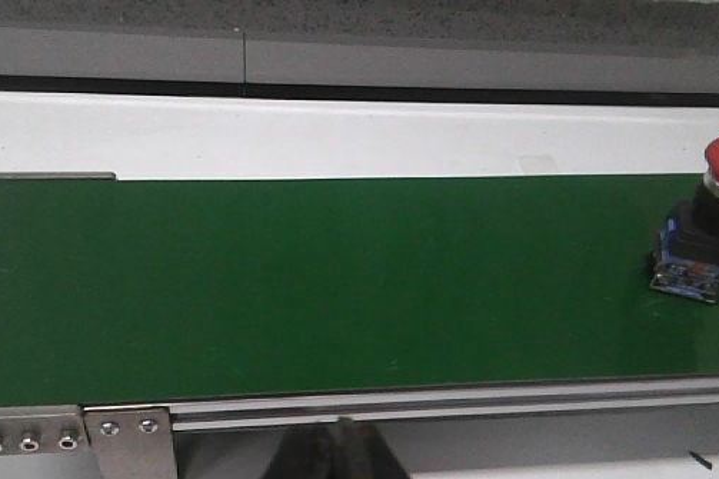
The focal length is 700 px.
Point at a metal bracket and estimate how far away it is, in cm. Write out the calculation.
Position in the image: (133, 436)
Endpoints: (97, 456), (173, 445)
Size in pixels = √((173 - 97)² + (456 - 445)²) = 77 px
Real size ≈ 3.3 cm
Distance from the camera = focal length · real size / size in pixels = 700 · 3.3 / 77 = 30.0 cm
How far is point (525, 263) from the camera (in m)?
0.362
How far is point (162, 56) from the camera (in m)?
0.558
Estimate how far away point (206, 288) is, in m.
0.334
